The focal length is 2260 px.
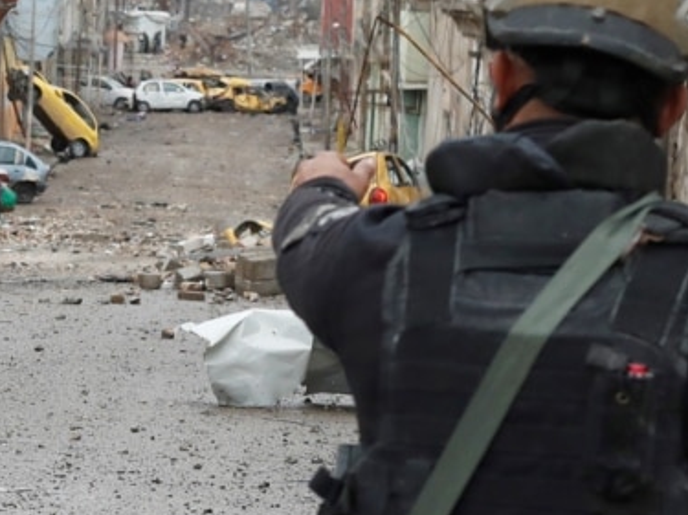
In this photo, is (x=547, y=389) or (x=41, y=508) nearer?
(x=547, y=389)

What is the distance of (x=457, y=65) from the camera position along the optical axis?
42888 millimetres

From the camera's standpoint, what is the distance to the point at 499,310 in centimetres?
275

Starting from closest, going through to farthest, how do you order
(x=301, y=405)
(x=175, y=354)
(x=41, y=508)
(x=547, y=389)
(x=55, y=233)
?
1. (x=547, y=389)
2. (x=41, y=508)
3. (x=301, y=405)
4. (x=175, y=354)
5. (x=55, y=233)

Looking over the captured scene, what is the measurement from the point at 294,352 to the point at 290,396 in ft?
0.98

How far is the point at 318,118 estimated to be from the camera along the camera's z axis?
76031mm

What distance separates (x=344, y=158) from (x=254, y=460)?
758cm

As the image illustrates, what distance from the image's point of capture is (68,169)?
2451 inches

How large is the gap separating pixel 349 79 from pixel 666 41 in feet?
189

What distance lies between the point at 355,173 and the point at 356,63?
175 ft

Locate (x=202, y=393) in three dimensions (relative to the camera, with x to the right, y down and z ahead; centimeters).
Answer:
(-83, 80, 1325)

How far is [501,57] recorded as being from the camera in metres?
2.97

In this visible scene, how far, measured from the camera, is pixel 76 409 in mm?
12289

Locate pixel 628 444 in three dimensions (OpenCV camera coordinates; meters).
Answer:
(0.33, 0.22, 2.71)

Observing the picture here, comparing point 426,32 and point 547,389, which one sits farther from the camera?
point 426,32

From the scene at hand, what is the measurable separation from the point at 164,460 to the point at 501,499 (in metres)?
7.93

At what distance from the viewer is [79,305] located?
2015cm

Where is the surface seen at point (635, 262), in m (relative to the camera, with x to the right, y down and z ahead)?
(0.34, 0.01, 2.74)

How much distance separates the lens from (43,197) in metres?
53.5

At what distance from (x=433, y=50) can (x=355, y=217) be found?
1691 inches

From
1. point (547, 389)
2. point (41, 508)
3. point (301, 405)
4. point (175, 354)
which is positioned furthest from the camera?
point (175, 354)

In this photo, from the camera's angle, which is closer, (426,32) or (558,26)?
(558,26)

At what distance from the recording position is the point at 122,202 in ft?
171
